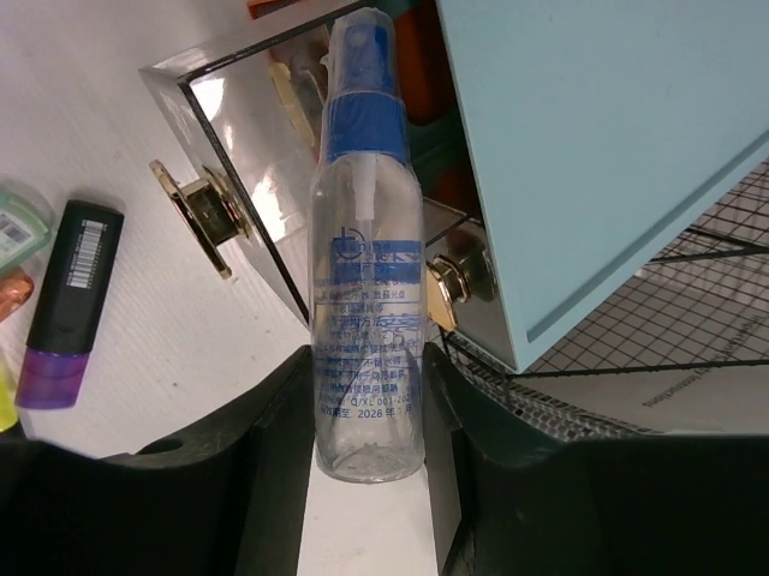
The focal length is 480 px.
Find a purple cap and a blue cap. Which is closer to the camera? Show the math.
Purple cap: at (52, 377), depth ≈ 22.7 cm
Blue cap: at (367, 113), depth ≈ 12.6 cm
Comparison: 12.6 < 22.7
Closer to the camera: blue cap
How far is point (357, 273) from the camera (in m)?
0.124
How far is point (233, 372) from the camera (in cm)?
30.3
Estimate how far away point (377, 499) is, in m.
0.447
